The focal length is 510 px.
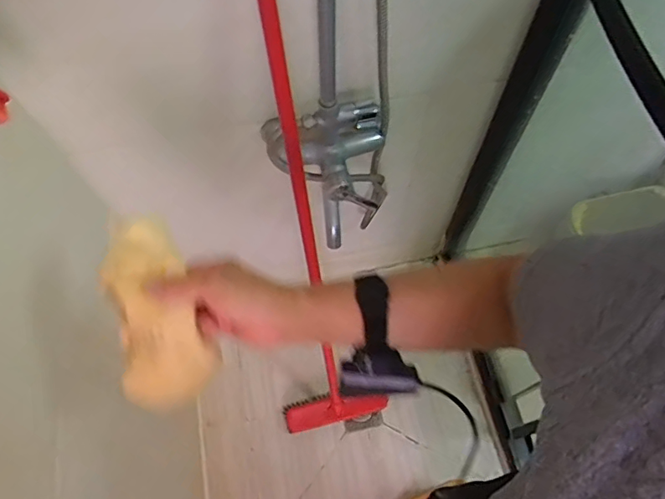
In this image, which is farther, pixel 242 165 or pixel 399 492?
pixel 399 492

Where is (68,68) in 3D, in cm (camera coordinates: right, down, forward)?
(-36.2, -24.9, 70.1)

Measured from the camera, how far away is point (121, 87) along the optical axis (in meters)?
0.754

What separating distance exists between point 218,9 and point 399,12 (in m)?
0.266

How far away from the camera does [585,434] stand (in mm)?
247

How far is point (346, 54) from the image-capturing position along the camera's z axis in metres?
0.778

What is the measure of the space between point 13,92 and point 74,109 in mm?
80

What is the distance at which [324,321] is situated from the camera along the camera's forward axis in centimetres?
44.1

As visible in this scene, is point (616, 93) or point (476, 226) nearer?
point (616, 93)

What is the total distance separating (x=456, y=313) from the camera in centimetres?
43.3

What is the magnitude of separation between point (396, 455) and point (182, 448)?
1.764 ft

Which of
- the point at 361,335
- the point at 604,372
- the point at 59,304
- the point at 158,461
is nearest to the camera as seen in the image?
the point at 604,372

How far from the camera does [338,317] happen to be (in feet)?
1.438

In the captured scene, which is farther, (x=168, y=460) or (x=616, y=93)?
(x=168, y=460)

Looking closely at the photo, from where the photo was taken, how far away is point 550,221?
4.618 ft

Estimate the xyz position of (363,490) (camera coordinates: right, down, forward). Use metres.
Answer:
(0.076, 0.600, 1.274)

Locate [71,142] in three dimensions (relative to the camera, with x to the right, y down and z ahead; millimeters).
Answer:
(-400, -164, 783)

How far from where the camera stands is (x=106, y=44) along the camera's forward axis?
0.695 m

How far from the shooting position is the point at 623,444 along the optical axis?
230 mm

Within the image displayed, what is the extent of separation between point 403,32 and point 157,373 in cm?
61.7

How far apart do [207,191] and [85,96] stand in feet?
0.928

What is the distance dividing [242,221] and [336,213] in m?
0.213

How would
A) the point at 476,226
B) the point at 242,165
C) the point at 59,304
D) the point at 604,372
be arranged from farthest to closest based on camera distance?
the point at 476,226 > the point at 242,165 > the point at 59,304 > the point at 604,372
